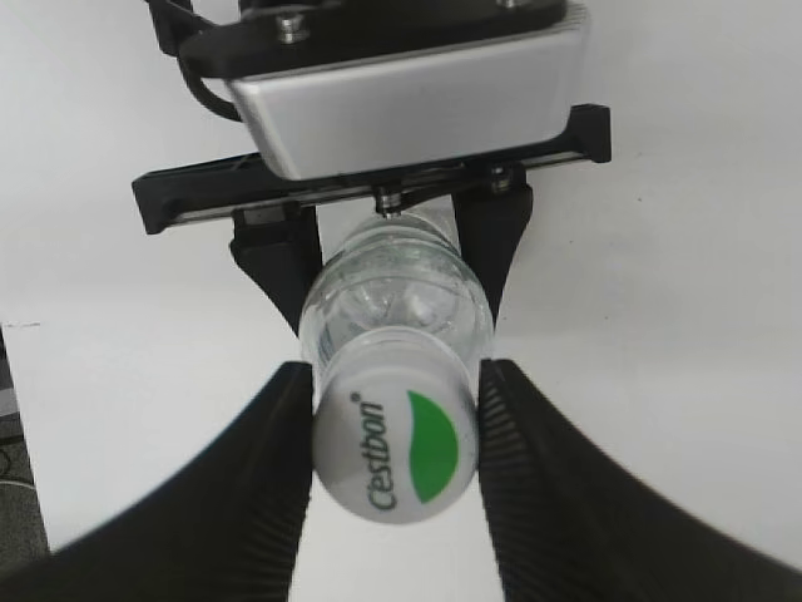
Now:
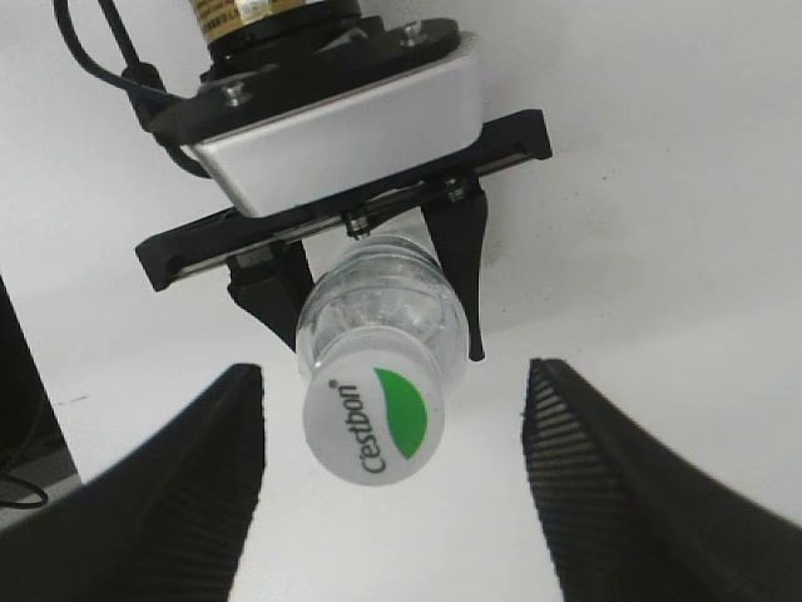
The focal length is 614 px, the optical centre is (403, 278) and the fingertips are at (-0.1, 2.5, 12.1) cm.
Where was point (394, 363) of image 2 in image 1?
[431, 389]
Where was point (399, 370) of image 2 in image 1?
[436, 399]
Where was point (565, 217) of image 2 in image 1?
[599, 229]
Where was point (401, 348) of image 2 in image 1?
[440, 368]
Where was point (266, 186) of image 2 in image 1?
[308, 144]
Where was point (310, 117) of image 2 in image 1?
[376, 71]
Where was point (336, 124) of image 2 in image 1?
[406, 85]
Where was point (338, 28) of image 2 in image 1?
out of view
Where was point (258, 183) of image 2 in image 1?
[300, 139]
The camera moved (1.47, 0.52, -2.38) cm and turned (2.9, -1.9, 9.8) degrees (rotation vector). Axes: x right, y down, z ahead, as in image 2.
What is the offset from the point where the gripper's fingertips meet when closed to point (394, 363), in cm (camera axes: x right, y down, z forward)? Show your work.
In image 1: (431, 389)
Lens distortion: small
Without the rotation = (431, 389) rotated by (-2.9, 1.9, -9.8) degrees = (473, 413)
Parallax in x = 473 - 394 = 79 px
Pixels from centre = 473 - 403 = 70 px
Depth = (focal length × move right - pixels from centre × move ahead) / parallax = (614 × 1.47 - 70 × (-2.38)) / 79 = (902.58 - (-166.6)) / 79 = 1069.18 / 79 = 13.5 cm
Right of the camera = (x - centre x) × depth / focal length = (394 - 403) × 13.5 / 614 = -0.2 cm
Down from the camera = (y - centre y) × depth / focal length = (363 - 278) × 13.5 / 614 = 1.9 cm
From the fingertips = (right, down, depth) - fingertips = (-0.2, 1.9, 13.5) - (-0.1, 2.5, 12.1) = (-0.1, -0.6, 1.4) cm
Is that point where the fingertips would close? no
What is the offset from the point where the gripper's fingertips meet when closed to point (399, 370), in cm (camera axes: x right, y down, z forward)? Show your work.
In image 1: (436, 399)
Lens distortion: small
Without the rotation = (436, 399) rotated by (-2.9, 1.9, -9.8) degrees = (480, 423)
Parallax in x = 480 - 399 = 81 px
Pixels from centre = 480 - 403 = 77 px
Depth = (focal length × move right - pixels from centre × move ahead) / parallax = (614 × 1.47 - 77 × (-2.38)) / 81 = (902.58 - (-183.26)) / 81 = 1085.84 / 81 = 13.4 cm
Right of the camera = (x - centre x) × depth / focal length = (399 - 403) × 13.4 / 614 = -0.1 cm
Down from the camera = (y - centre y) × depth / focal length = (370 - 278) × 13.4 / 614 = 2.0 cm
From the fingertips = (right, down, depth) - fingertips = (-0.1, 2.0, 13.4) - (-0.1, 2.5, 12.1) = (0.0, -0.5, 1.3) cm
Is that point where the fingertips would close? maybe
